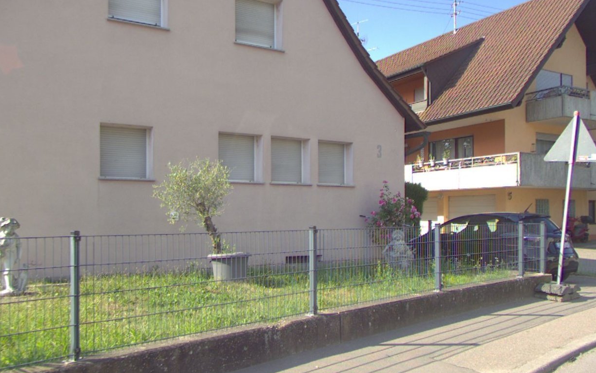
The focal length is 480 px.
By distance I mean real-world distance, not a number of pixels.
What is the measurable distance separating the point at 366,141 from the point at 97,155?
20.5 feet

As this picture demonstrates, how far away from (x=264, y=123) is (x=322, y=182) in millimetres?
2054

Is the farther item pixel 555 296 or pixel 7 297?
pixel 555 296

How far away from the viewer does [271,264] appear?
1013 centimetres

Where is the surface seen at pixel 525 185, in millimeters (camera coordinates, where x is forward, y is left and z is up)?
(21584, -9215, 27)

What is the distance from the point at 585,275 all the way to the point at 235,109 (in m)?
9.22

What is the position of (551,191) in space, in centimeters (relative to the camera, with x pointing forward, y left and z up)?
(2294, -1086, -24)

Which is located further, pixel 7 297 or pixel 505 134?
pixel 505 134

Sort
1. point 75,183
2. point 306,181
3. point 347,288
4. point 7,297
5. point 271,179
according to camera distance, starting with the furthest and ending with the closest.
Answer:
point 306,181 > point 271,179 > point 75,183 > point 347,288 > point 7,297

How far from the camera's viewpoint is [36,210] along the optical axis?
7614mm

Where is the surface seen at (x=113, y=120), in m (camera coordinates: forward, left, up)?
(8.40, 3.33, 1.14)

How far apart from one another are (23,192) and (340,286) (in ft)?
17.6

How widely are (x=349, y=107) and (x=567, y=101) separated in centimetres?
1338

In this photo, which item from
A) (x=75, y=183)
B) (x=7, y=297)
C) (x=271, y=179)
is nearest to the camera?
(x=7, y=297)

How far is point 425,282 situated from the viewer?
8146 millimetres

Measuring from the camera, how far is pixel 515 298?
318 inches

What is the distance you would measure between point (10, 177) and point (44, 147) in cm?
73

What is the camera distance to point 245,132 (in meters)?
10.0

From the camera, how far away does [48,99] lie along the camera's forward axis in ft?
25.6

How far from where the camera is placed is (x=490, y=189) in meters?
22.0

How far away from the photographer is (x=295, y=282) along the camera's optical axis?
717 centimetres

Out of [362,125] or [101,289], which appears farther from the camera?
[362,125]

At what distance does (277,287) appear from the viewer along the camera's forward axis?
7.34 m
